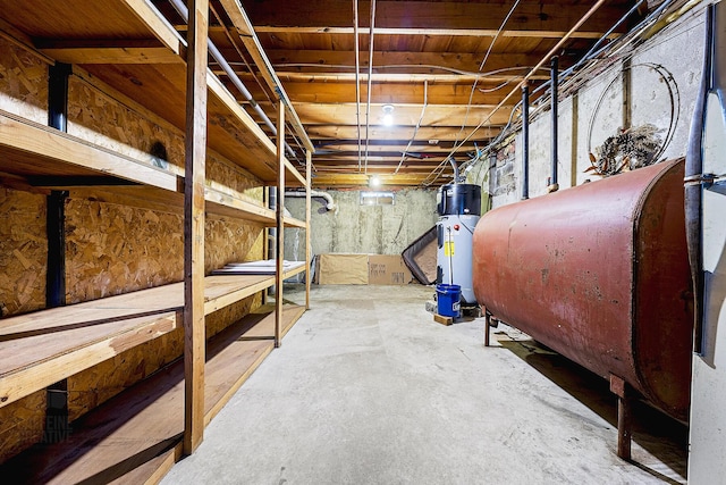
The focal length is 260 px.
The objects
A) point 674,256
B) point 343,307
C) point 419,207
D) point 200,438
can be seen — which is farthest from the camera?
point 419,207

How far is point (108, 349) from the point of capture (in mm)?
745

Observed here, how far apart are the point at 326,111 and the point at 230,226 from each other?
5.09ft

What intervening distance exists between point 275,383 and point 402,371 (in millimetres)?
787

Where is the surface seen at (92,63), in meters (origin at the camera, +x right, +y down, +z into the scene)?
(-1.12, -0.74, 1.07)

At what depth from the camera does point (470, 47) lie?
201 cm

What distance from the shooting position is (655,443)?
1.09 meters

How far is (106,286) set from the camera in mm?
1286

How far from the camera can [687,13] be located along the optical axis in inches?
52.9

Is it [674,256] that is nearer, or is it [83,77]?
[674,256]

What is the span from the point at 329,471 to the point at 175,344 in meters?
1.45

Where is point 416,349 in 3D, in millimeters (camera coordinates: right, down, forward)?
(426, 844, 2033)

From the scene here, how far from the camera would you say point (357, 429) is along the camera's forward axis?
114cm

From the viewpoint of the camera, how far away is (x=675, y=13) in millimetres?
1379

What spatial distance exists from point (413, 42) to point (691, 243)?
6.74 feet

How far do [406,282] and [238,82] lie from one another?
15.0 ft

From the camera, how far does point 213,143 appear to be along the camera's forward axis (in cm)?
199

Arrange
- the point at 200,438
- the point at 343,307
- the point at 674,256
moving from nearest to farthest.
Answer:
the point at 674,256 < the point at 200,438 < the point at 343,307

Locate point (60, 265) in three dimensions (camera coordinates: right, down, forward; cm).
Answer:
(-127, 9, 108)

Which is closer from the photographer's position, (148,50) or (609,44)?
(148,50)

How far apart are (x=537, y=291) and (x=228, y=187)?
8.44 ft

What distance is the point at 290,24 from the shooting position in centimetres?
167
